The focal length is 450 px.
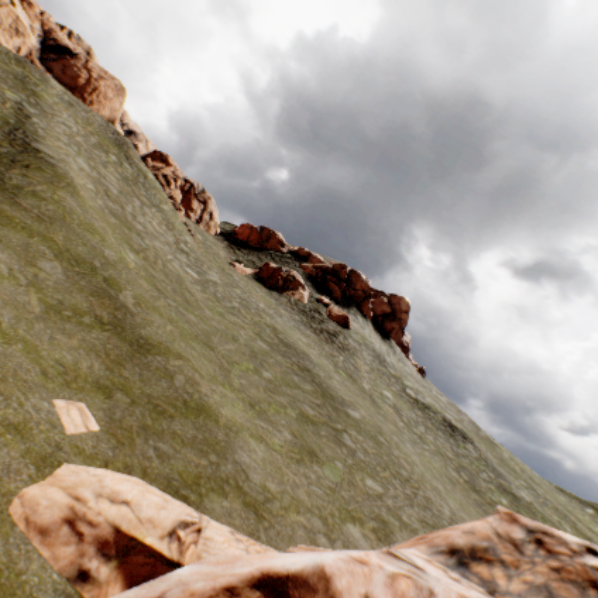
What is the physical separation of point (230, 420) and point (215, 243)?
38.8 m

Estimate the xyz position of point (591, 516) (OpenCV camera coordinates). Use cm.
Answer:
(3545, 2616, 5558)

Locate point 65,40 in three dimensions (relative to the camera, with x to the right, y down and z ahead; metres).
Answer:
(-25.95, -28.91, 49.08)

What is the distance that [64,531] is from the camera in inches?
336

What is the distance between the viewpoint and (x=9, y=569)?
7.50 metres

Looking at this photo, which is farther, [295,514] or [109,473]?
[295,514]

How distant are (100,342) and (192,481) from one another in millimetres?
5716

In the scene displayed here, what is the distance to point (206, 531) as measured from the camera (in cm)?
1034

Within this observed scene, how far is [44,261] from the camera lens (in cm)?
1610

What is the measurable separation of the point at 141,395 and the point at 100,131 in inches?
1387

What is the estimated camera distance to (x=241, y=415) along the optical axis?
1794 centimetres

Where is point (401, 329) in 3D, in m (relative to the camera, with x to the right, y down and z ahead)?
(15.38, 4.35, 67.64)

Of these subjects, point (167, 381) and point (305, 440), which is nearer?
point (167, 381)

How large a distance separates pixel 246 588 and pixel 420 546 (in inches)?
222

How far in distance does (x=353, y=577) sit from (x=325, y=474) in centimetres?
1412

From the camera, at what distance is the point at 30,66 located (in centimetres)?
4097

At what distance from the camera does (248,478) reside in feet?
46.6

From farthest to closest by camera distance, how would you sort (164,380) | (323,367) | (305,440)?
1. (323,367)
2. (305,440)
3. (164,380)

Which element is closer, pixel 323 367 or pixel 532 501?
pixel 323 367

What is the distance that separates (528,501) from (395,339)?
30755 millimetres

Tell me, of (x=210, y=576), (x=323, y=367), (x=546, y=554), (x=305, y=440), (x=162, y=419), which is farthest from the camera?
(x=323, y=367)

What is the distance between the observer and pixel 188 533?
9979 millimetres

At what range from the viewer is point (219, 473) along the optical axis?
1354 cm
